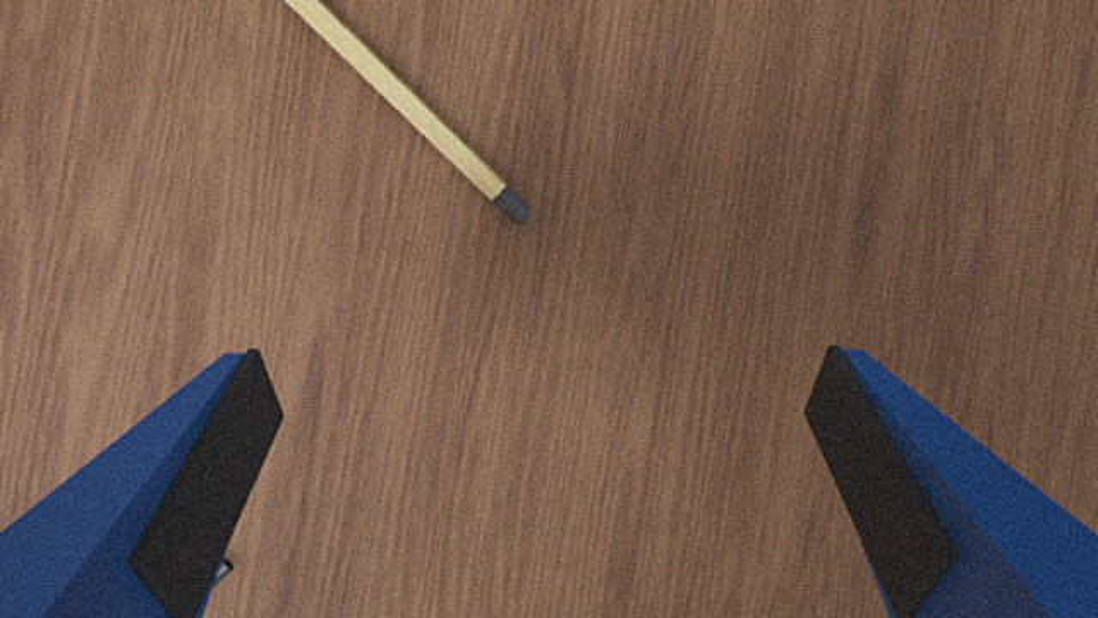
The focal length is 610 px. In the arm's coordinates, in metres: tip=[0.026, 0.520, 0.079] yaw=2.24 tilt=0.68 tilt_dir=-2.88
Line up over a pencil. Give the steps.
Pencil: pixel (412, 107)
Spot straight below the gripper: (441, 328)
Error right in the picture ≈ -0.010 m
Error up in the picture ≈ 0.073 m
Picture right, in the arm's axes = (cos(yaw), sin(yaw)) = (cos(2.24), sin(2.24)) = (-0.620, 0.784)
Picture up, in the arm's axes = (-sin(yaw), cos(yaw)) = (-0.784, -0.620)
Move = error right × picture right + error up × picture up = -0.010 × (-0.620, 0.784) + 0.073 × (-0.784, -0.620) = (-0.051, -0.053) m
New position = tip + move = (0.026, 0.520) + (-0.051, -0.053) = (-0.025, 0.467) m
Length of the move = √((-0.051)² + (-0.053)²) = 0.074 m
Lined up already (within 0.02 m)? 0.074 ≥ 0.02, so no
